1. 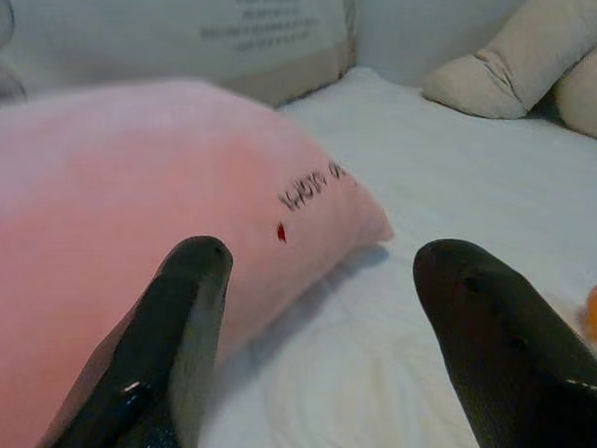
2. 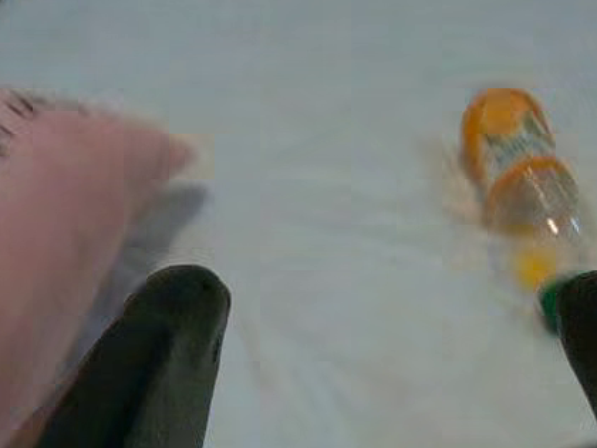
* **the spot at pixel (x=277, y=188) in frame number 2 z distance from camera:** 38.5 cm.
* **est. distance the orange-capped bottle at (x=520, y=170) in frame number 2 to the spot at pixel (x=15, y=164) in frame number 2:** 25.4 cm.
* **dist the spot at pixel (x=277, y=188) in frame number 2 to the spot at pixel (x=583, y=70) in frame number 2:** 29.2 cm.
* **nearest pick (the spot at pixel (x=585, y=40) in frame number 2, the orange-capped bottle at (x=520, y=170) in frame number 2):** The orange-capped bottle at (x=520, y=170) in frame number 2.
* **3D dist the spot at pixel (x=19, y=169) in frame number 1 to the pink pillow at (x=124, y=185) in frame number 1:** 4.8 cm.
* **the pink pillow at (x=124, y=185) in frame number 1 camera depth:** 20.9 cm.
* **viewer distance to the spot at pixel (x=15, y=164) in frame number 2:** 26.2 cm.
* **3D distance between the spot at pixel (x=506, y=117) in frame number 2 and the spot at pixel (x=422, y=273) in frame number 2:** 11.7 cm.
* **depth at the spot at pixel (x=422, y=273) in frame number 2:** 31.5 cm.
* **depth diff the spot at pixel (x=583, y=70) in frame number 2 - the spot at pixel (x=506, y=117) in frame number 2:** 12.6 cm.
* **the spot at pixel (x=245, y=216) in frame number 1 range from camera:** 22.6 cm.
